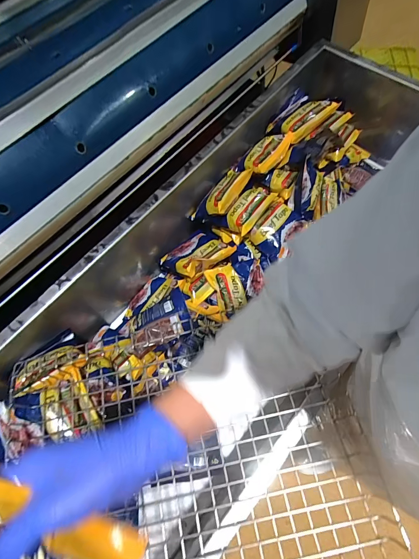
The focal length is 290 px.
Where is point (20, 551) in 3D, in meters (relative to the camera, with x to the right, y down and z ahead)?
(-0.120, 0.173, 0.175)

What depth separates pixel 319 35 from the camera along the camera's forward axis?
92.8 centimetres

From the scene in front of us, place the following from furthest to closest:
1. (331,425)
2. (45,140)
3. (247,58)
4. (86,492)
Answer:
1. (247,58)
2. (45,140)
3. (331,425)
4. (86,492)

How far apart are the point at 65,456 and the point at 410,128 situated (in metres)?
1.185

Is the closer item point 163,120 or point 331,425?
point 331,425

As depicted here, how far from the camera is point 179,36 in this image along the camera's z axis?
1.897 feet

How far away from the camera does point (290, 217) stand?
2.312 ft

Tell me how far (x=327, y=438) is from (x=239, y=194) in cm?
53.5

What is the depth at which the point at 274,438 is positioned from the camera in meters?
0.418

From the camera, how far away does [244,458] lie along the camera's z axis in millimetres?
411

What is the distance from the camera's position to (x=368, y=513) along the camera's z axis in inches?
13.93

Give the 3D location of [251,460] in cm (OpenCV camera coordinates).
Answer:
(6.3, 27.1, 40.9)

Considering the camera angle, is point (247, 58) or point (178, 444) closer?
point (178, 444)

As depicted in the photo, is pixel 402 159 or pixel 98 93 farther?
pixel 98 93

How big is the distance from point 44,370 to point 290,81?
0.897m

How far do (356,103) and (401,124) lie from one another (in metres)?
0.158

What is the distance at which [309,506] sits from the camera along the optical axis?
37.0 cm

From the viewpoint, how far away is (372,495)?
36.2cm

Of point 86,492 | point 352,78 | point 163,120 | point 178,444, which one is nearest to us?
point 86,492

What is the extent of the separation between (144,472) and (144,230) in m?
0.612

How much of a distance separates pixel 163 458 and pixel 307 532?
304 millimetres

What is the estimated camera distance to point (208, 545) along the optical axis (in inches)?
14.50

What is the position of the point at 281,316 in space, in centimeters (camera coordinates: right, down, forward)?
(6.7, 3.6, 26.6)
